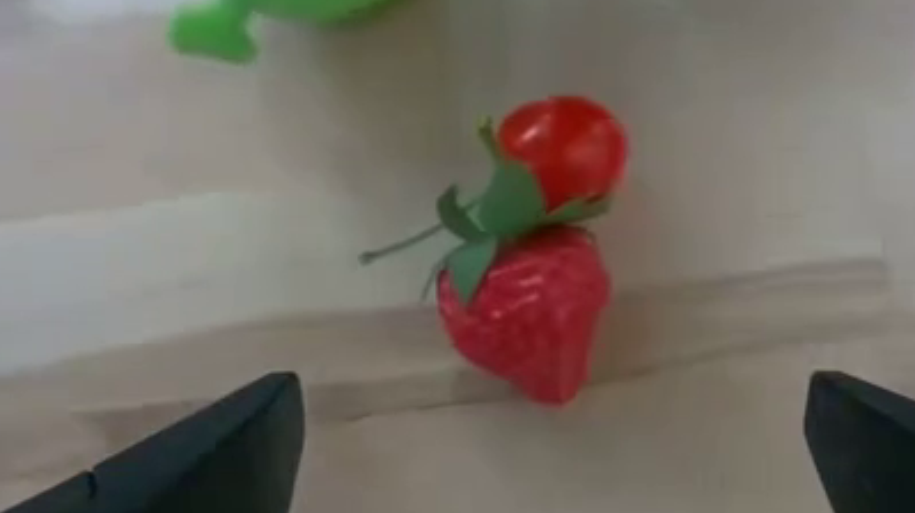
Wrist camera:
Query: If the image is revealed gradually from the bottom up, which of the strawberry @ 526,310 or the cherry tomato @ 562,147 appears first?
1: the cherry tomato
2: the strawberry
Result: 2
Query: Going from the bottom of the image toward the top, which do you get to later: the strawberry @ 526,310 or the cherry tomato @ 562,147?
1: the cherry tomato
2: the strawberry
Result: 1
